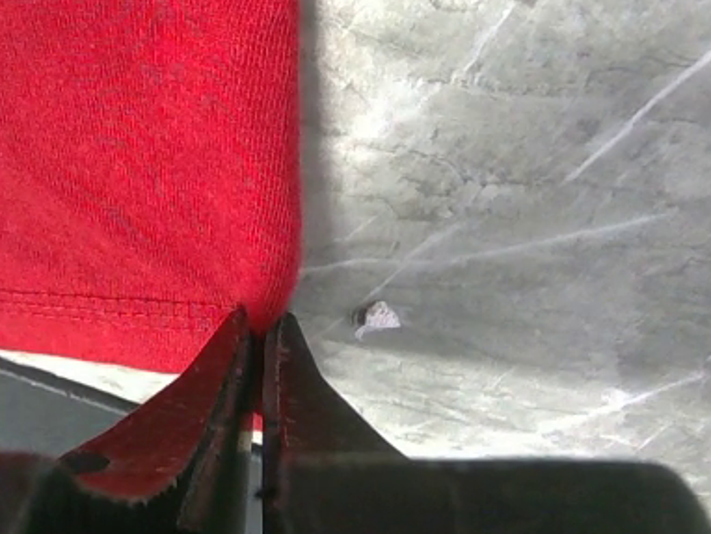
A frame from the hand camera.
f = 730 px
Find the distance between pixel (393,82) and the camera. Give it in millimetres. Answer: It's 101 millimetres away.
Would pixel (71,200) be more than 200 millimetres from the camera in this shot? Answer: No
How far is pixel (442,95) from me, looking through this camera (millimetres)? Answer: About 101 millimetres.
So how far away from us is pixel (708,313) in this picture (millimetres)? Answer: The camera is 123 millimetres from pixel (708,313).
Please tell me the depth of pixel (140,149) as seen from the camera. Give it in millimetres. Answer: It's about 116 millimetres away.
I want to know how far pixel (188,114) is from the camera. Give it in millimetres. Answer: Roughly 109 millimetres from the viewpoint.
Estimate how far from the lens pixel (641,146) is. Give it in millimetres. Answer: Close to 101 millimetres.
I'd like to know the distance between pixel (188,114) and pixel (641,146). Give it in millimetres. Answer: Close to 64 millimetres.
